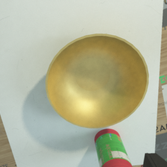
d(the bottle @ x=111, y=149, the bowl @ x=97, y=80) (centimetres) ... 12.2
the bowl @ x=97, y=80 depth from viewpoint (centimetres) ... 33.4
the bottle @ x=111, y=149 depth estimate (centimetres) ... 32.6
sensor-to-point at x=157, y=34 distance (centimetres) ... 31.5
the point at x=101, y=64 distance from viewpoint (centimetres) ... 32.3
larger camera distance the point at x=6, y=116 or the point at x=40, y=34 ... point at x=6, y=116
the point at x=155, y=148 depth value (centimetres) ... 41.0
